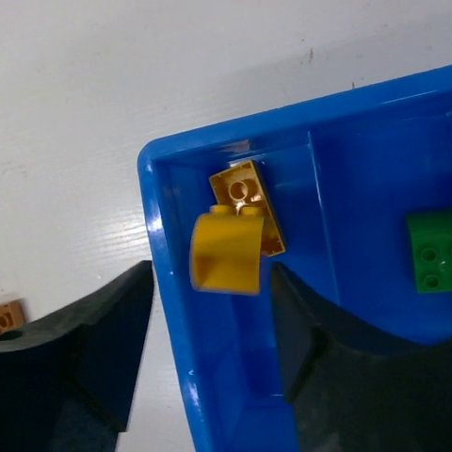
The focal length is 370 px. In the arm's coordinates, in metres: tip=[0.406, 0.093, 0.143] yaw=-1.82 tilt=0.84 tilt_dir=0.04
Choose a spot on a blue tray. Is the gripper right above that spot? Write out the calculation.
Blue tray: pixel (351, 160)
Where the gripper would land: (236, 256)
Error right in the picture ≈ 0.054 m
Error up in the picture ≈ 0.054 m
Picture right, in the arm's axes = (cos(yaw), sin(yaw)) = (cos(-1.82), sin(-1.82)) = (-0.247, -0.969)
Picture up, in the arm's axes = (-sin(yaw), cos(yaw)) = (0.969, -0.247)
Move = error right × picture right + error up × picture up = 0.054 × (-0.247, -0.969) + 0.054 × (0.969, -0.247) = (0.039, -0.066) m
New position = tip + move = (0.406, 0.093) + (0.039, -0.066) = (0.445, 0.027) m
Length of the move = √(0.039² + (-0.066)²) = 0.077 m
Lined up (within 0.02 m)? 0.077 ≥ 0.02, so no
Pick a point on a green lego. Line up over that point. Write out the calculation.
Green lego: pixel (441, 237)
Where the gripper would land: (236, 256)
Error right in the picture ≈ 0.106 m
Error up in the picture ≈ 0.006 m
Picture right, in the arm's axes = (cos(yaw), sin(yaw)) = (cos(-1.82), sin(-1.82)) = (-0.247, -0.969)
Picture up, in the arm's axes = (-sin(yaw), cos(yaw)) = (0.969, -0.247)
Move = error right × picture right + error up × picture up = 0.106 × (-0.247, -0.969) + 0.006 × (0.969, -0.247) = (-0.020, -0.104) m
New position = tip + move = (0.406, 0.093) + (-0.020, -0.104) = (0.386, -0.011) m
Length of the move = √((-0.020)² + (-0.104)²) = 0.106 m
Already lined up (within 0.02 m)? 0.106 ≥ 0.02, so no
